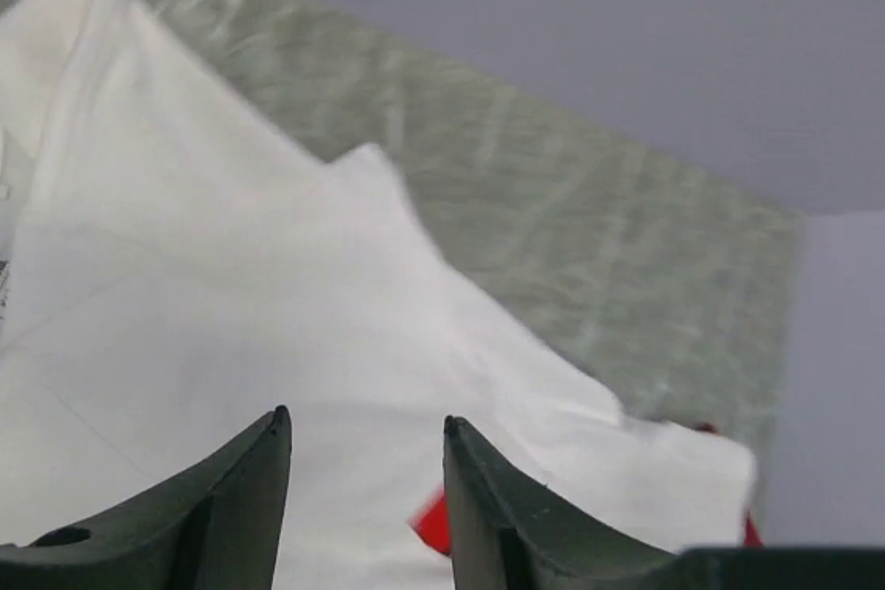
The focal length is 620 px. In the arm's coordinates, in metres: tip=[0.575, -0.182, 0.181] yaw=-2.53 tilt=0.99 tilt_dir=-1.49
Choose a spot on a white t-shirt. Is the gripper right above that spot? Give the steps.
White t-shirt: at (206, 280)
Going straight down, the gripper lands at: (157, 371)
Offset right in the image ≈ 0.023 m
Offset up in the image ≈ 0.041 m
Image right, in the arm's axes = (cos(yaw), sin(yaw)) = (cos(-2.53), sin(-2.53)) = (-0.819, -0.574)
Image up, in the arm's axes = (-sin(yaw), cos(yaw)) = (0.574, -0.819)
Move = offset right × image right + offset up × image up = 0.023 × (-0.819, -0.574) + 0.041 × (0.574, -0.819) = (0.005, -0.047) m
Target = tip + move = (0.575, -0.182) + (0.005, -0.047) = (0.580, -0.229) m
Distance to move = √(0.005² + (-0.047)²) = 0.047 m
Lined up (within 0.02 m)? 0.047 ≥ 0.02, so no
